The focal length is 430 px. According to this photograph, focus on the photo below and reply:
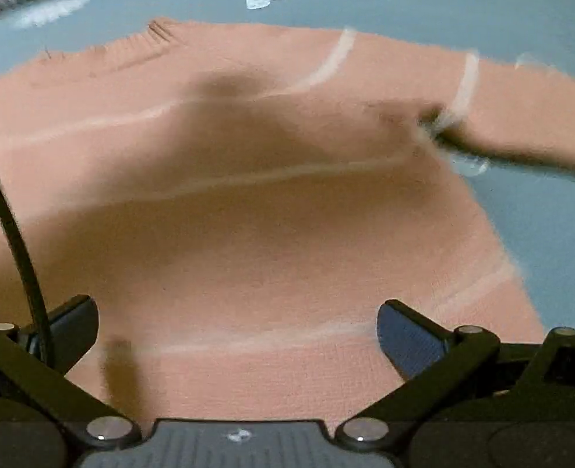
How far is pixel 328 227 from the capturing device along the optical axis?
18.4cm

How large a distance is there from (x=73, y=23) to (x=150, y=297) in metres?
0.520

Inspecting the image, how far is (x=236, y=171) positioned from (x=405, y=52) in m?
0.181

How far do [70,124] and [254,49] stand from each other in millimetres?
155

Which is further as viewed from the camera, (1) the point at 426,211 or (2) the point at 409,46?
(2) the point at 409,46

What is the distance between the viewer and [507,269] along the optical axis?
15.4 centimetres

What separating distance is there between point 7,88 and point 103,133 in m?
0.192

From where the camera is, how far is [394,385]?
0.132m

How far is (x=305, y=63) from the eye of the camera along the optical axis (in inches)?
11.75

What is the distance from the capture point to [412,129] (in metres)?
0.219

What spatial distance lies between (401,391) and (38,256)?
0.181 metres

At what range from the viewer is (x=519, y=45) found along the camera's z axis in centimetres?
32.1

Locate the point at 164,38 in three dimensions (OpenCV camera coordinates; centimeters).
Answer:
(-10.8, -17.5, 35.0)

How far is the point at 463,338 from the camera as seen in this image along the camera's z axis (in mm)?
95

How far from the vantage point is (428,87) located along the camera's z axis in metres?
0.259

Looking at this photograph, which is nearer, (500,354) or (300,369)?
(500,354)

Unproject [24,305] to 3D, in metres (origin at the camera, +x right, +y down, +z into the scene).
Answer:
(-0.116, 0.034, 0.166)

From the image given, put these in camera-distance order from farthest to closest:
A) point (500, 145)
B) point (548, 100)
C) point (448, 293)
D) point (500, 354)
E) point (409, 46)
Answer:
point (409, 46)
point (548, 100)
point (500, 145)
point (448, 293)
point (500, 354)

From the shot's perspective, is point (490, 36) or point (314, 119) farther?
point (490, 36)

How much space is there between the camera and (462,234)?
0.170 meters

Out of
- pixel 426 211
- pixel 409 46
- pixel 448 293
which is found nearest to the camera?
pixel 448 293

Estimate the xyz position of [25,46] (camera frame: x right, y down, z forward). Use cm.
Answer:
(-34.6, -24.7, 46.1)

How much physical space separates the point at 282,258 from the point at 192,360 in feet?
0.180
